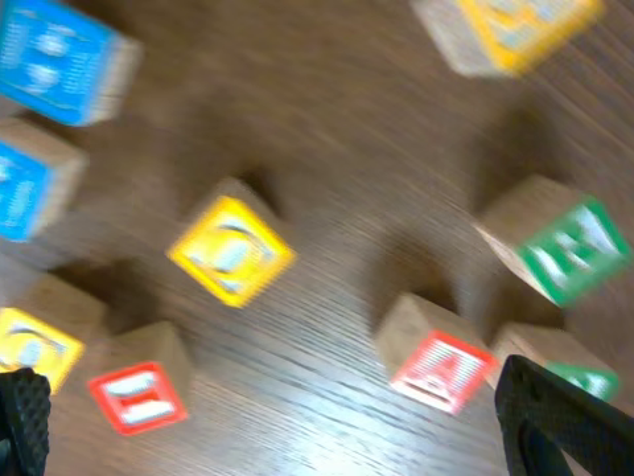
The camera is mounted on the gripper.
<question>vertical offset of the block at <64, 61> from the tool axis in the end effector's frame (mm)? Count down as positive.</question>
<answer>-64</answer>
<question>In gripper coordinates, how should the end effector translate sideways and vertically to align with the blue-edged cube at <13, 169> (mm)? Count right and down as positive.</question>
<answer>-78, -32</answer>
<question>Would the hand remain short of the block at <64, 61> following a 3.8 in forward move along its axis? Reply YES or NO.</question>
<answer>NO.</answer>
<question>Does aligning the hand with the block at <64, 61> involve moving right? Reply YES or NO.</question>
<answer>NO.</answer>
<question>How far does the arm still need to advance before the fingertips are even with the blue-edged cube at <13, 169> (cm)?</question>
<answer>6.1</answer>
